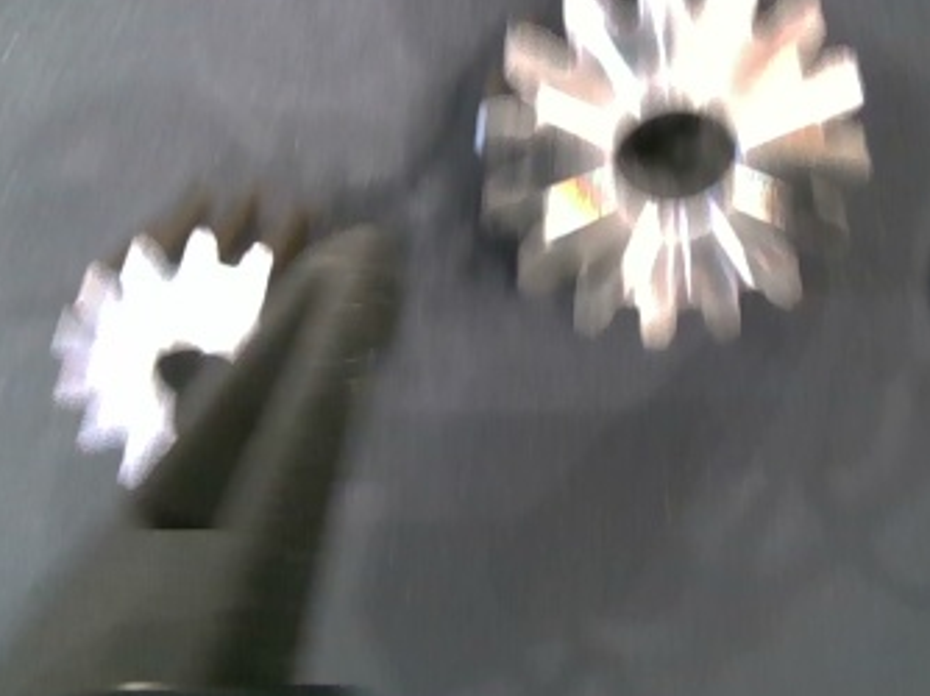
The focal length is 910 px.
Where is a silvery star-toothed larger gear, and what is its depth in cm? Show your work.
Position in the image: (652, 137)
Edges: (506, 52), (792, 208)
Apparent span = √((792 − 506)² + (208 − 52)²) = 326 px
Physical span ≈ 4.2 cm
Distance from the camera = focal length × physical span / apparent span = 910 × 4.2 / 326 = 11.7 cm
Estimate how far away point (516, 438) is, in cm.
16.6
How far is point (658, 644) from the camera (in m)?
0.189
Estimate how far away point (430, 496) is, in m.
0.171
